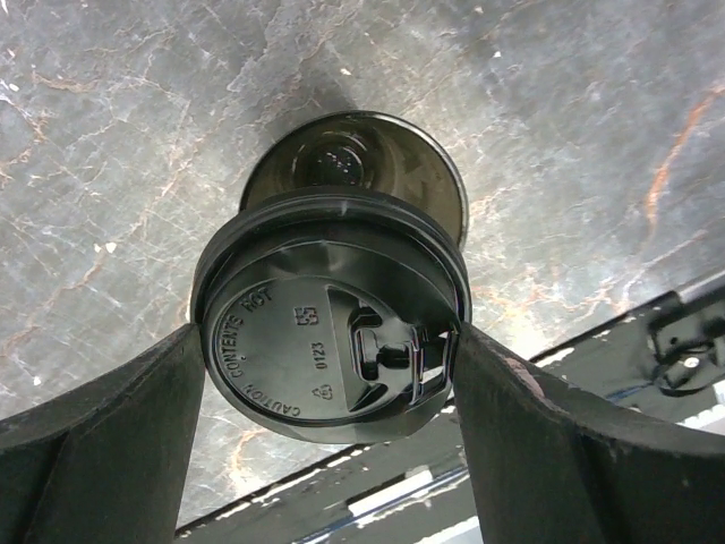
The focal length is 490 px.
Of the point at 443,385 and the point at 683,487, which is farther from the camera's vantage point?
the point at 443,385

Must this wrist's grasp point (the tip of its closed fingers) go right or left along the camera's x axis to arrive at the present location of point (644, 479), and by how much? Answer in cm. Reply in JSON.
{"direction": "right", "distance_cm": 4.3}

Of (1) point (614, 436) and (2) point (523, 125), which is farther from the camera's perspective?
(2) point (523, 125)

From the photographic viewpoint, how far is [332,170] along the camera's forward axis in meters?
0.229

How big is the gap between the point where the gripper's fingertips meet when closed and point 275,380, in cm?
2.2

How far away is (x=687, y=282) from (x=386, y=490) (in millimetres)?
259

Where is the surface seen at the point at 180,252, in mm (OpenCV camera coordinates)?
(-106, -11, 279)

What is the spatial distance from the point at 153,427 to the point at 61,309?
231mm

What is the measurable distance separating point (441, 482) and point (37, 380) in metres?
0.296

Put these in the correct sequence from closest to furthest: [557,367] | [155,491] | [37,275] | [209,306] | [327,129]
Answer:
1. [155,491]
2. [209,306]
3. [327,129]
4. [37,275]
5. [557,367]

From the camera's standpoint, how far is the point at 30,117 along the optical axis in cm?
23.8

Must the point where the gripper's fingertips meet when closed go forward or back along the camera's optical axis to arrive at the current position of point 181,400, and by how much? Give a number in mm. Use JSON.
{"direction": "back", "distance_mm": 32}

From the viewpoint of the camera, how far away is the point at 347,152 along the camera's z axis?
226 mm

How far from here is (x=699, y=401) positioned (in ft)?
1.250

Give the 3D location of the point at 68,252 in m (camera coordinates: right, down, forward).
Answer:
(-0.168, -0.011, 0.269)

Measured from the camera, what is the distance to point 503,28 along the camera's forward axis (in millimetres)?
254

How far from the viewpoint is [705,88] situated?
28.2 centimetres

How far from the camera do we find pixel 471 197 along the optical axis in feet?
0.951

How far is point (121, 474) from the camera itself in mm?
84

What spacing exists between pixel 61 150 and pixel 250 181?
10.8 centimetres

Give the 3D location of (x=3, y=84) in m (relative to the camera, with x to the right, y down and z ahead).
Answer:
(-0.177, -0.093, 0.230)

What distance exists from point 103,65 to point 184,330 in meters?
0.174

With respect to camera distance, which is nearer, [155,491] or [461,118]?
[155,491]

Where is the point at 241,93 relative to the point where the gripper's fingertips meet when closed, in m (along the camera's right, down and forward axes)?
(-0.052, -0.111, 0.100)

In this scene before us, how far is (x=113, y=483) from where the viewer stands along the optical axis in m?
0.080

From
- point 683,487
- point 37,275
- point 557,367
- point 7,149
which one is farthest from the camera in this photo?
point 557,367

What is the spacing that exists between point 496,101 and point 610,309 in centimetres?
16.5
